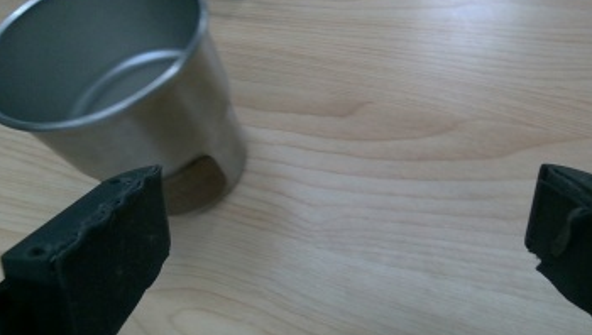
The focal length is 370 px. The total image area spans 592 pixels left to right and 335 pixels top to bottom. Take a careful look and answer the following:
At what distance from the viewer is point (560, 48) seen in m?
0.200

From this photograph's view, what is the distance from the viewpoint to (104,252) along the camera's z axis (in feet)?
0.218

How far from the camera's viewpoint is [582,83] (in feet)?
0.611

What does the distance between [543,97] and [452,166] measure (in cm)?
6.8

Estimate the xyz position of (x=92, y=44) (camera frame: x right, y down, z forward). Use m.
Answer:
(-0.088, -0.053, 0.161)

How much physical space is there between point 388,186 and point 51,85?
0.151 metres

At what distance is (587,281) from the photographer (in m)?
0.067

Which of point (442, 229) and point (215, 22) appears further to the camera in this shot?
point (215, 22)

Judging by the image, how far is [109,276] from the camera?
0.068m

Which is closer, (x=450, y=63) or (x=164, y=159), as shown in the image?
(x=164, y=159)

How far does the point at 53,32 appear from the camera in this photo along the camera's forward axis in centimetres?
14.8

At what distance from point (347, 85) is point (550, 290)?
13.7 cm

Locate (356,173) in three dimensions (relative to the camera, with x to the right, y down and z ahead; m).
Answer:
(0.030, 0.003, 0.180)

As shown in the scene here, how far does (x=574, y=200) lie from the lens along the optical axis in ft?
0.223

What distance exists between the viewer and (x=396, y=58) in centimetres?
21.3

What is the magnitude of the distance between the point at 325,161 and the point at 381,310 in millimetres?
74

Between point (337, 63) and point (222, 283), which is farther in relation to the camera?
point (337, 63)

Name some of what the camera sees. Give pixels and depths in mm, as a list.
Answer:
- cup (110, 78): 174 mm
